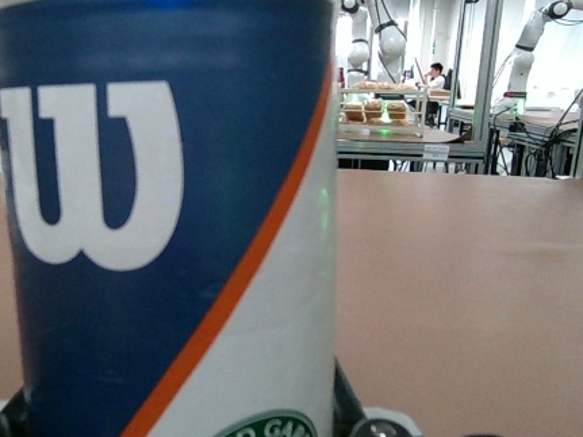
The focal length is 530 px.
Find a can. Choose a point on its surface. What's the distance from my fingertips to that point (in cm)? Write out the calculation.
Where the fingertips would meet: at (194, 390), depth ≈ 16.4 cm
Can: at (164, 75), depth ≈ 8.0 cm
Forward = object depth - fingertip depth = 8.0 - 16.4 = -8.4 cm
Right of the fingertips ≈ 0.1 cm
Down from the fingertips ≈ -8.0 cm
Distance = √(forward² + right² + down²) = √((-8.4)² + 0.1² + (-8.0)²) = 11.6 cm
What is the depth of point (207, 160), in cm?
8.4
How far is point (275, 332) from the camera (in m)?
0.095
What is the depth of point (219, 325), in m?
0.091
